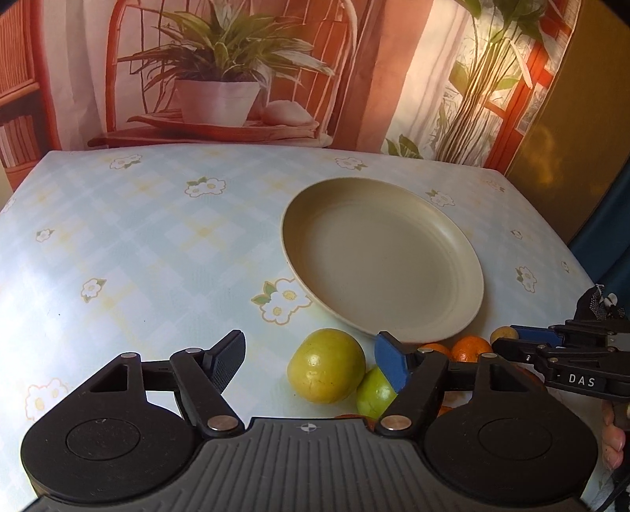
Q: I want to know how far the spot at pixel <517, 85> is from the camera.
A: approximately 43.8 cm
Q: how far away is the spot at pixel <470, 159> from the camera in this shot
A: approximately 58.8 cm
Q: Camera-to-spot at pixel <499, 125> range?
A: approximately 51.6 cm
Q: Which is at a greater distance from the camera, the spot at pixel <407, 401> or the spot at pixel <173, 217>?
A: the spot at pixel <173, 217>
